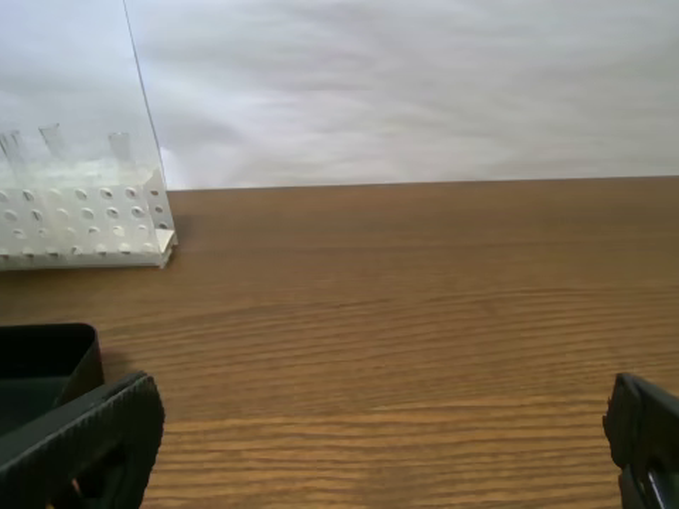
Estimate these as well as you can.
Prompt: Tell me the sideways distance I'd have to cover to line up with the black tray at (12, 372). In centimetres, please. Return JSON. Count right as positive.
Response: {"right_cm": -27.0}

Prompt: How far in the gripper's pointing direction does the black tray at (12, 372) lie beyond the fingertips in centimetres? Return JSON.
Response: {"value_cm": 13.7}

